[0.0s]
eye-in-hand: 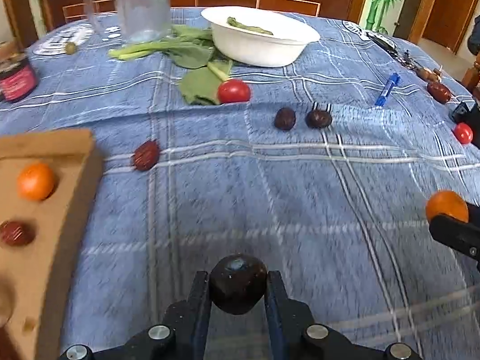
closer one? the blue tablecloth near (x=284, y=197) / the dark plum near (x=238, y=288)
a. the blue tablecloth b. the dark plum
b. the dark plum
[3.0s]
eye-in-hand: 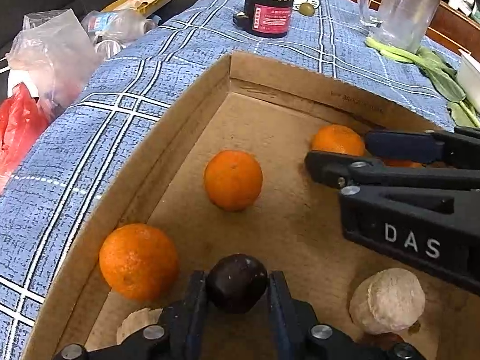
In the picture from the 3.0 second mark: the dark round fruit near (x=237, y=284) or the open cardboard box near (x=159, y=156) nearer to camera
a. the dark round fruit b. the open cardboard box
a. the dark round fruit
